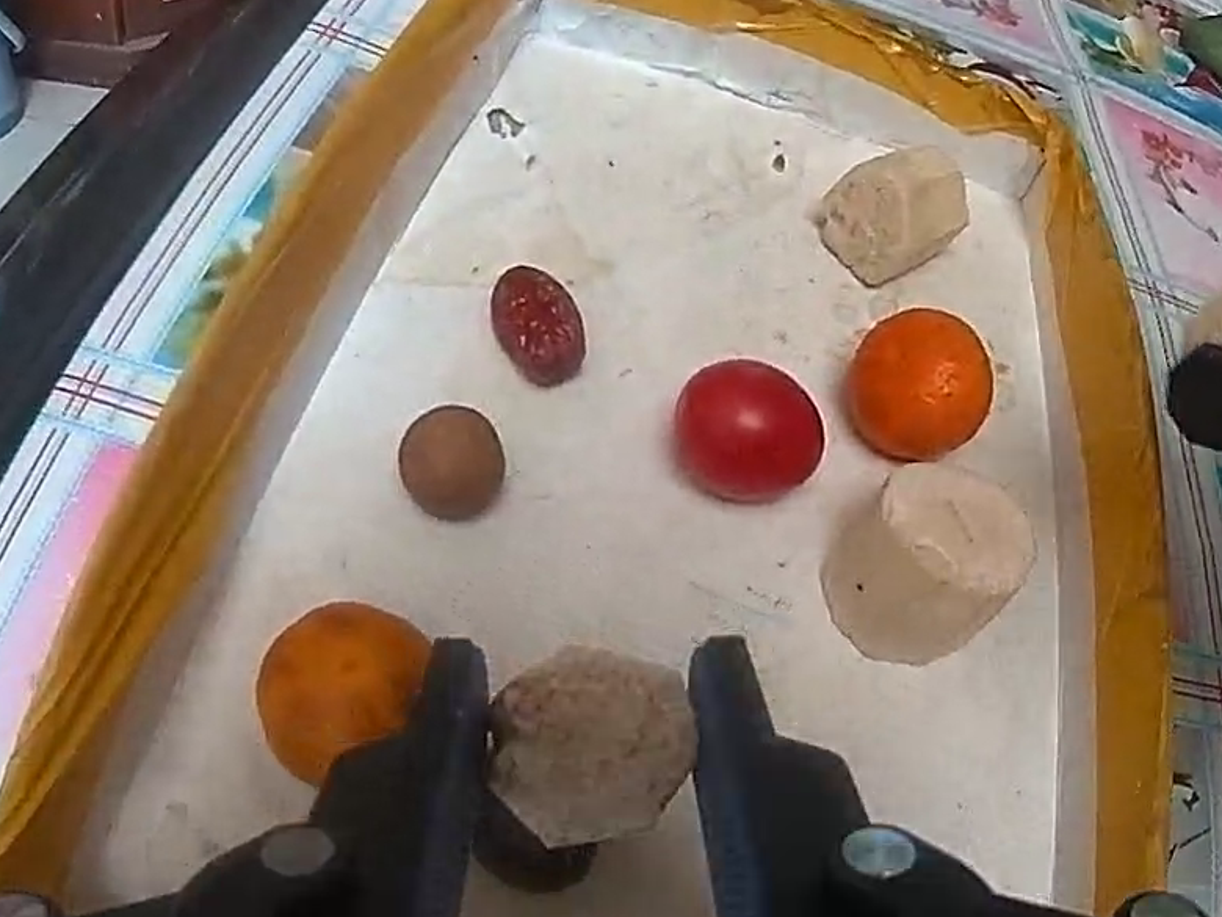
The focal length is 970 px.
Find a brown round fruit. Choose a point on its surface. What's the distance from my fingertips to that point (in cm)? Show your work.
Where the fingertips would meet: at (580, 670), depth ≈ 13.1 cm
Brown round fruit: at (450, 456), depth ≈ 18.2 cm
Ahead = object depth - fingertip depth = 18.2 - 13.1 = 5.1 cm
Right of the fingertips ≈ -2.5 cm
Down from the fingertips ≈ -2.8 cm
Straight-line distance = √(ahead² + right² + down²) = √(5.1² + (-2.5)² + (-2.8)²) = 6.3 cm
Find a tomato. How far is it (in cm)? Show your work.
Location: (748, 430)
Edges: (669, 431), (824, 431)
Size in pixels = 824 - 669 = 155 px
Actual size ≈ 3.3 cm
Depth = focal length · actual size / size in pixels = 970 · 3.3 / 155 = 20.7 cm
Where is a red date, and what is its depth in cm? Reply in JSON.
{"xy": [536, 323], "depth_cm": 21.3}
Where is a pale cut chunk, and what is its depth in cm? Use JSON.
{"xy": [591, 739], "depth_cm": 10.7}
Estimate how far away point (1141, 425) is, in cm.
19.6
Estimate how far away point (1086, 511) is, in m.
0.209
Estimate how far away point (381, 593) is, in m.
0.183
